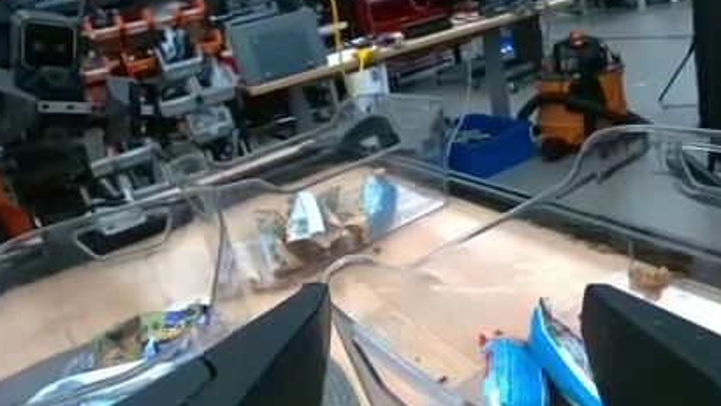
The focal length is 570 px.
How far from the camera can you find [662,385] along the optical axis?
76 millimetres

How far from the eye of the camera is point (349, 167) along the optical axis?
788mm

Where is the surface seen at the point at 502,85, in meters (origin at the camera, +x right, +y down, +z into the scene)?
(0.807, -0.666, 3.167)

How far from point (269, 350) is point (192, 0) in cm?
233.1

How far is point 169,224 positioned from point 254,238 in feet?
0.602

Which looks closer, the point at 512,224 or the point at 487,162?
the point at 512,224

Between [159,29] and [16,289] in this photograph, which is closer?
[16,289]

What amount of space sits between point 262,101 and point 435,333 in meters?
2.201

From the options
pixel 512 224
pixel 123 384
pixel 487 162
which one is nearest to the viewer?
pixel 123 384

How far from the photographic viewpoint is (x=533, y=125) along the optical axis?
302.7 cm

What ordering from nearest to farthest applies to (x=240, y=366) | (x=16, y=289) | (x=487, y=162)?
(x=240, y=366) < (x=16, y=289) < (x=487, y=162)

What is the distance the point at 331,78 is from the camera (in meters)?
2.428

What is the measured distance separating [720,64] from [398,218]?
227.7cm

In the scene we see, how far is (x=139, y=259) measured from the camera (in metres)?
0.665

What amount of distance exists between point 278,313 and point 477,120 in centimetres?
316.3

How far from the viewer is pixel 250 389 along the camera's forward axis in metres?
0.065

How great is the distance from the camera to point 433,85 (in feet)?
14.050

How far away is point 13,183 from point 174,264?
0.613 ft

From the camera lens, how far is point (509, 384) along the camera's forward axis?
28.3cm

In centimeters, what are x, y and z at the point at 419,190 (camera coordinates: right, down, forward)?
(6.8, -1.4, 64.2)

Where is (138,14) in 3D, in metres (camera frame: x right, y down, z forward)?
(-0.800, -0.681, 2.119)

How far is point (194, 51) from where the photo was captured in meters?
2.188

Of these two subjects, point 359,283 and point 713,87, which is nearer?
point 359,283
